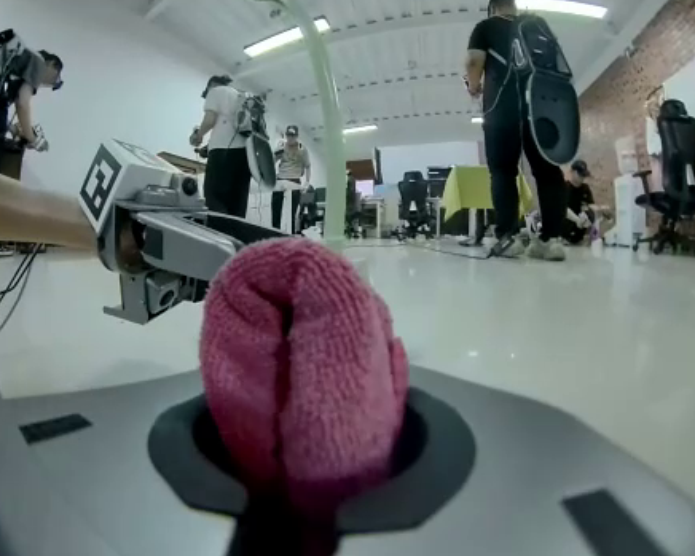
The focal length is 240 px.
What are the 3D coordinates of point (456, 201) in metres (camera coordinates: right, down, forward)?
(1.011, -0.666, 2.055)

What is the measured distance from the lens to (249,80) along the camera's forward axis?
10.298ft

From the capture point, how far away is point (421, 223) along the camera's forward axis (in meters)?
4.16

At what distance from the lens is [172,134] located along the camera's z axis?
6.893 ft

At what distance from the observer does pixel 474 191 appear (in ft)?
6.56

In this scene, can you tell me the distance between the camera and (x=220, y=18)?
1661mm

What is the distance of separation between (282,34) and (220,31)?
1.04 m

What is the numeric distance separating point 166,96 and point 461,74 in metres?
4.68

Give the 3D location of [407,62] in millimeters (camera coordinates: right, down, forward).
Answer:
(1110, -3443, 2976)

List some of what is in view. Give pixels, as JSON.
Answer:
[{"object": "pink cloth", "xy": [300, 360]}]

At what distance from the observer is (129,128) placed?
158.6 centimetres

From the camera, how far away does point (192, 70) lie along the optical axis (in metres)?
2.06

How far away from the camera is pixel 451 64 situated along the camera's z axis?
292.8 cm
